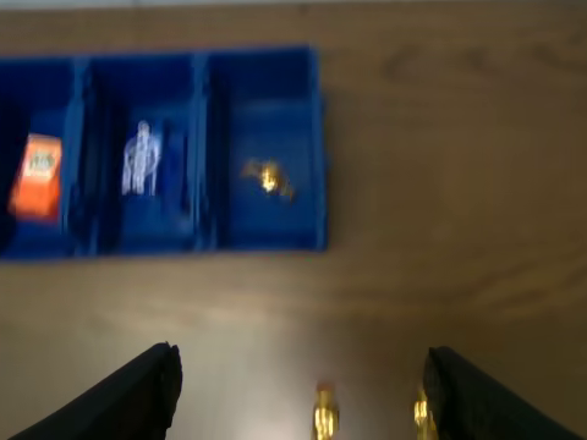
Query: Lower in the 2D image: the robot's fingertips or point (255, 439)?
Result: In the 2D image, point (255, 439) appears lower than the robot's fingertips.
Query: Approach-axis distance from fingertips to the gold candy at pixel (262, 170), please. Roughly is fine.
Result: Approximately 29 centimeters.
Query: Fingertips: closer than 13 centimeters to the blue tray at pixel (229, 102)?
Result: No
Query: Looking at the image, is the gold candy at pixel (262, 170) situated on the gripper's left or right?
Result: Left, judging by the image.
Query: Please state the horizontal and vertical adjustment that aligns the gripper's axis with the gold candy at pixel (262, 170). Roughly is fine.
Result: Move the gripper 5 centimeters to the left and 7 centimeters down.
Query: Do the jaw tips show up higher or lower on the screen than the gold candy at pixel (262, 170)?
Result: The jaw tips are lower in the picture.
